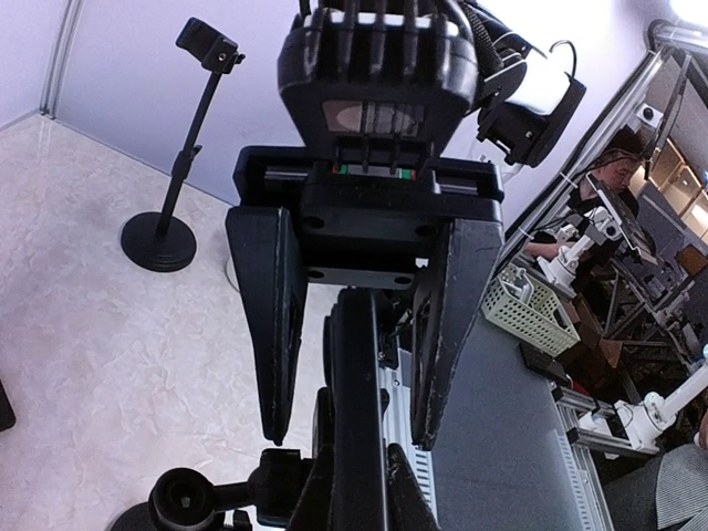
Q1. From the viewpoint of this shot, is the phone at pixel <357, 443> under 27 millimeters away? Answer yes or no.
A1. no

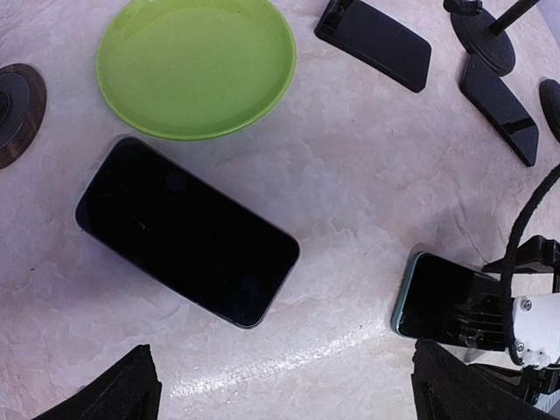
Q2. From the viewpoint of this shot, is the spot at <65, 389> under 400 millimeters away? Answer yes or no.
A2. yes

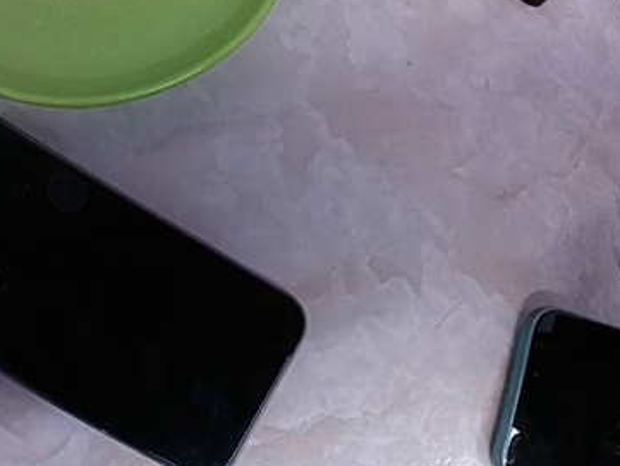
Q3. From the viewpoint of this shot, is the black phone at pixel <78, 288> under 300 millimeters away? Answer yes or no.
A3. yes

